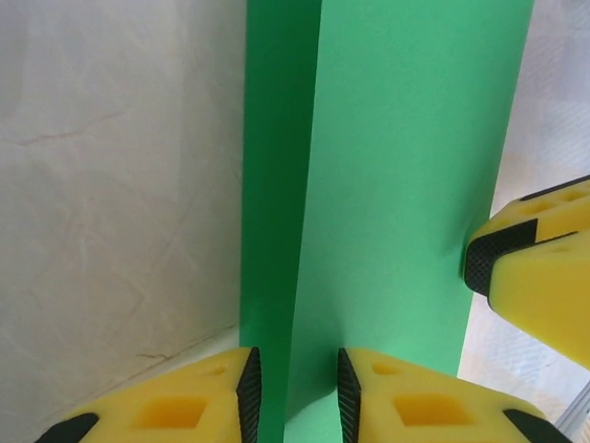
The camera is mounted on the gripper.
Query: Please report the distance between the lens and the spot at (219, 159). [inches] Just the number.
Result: 3
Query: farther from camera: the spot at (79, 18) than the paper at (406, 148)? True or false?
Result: False.
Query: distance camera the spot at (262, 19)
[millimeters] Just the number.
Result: 79
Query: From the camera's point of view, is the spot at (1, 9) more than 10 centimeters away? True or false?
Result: False.
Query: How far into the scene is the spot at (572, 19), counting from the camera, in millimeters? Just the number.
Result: 185
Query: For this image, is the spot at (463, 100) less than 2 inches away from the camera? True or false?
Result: False.
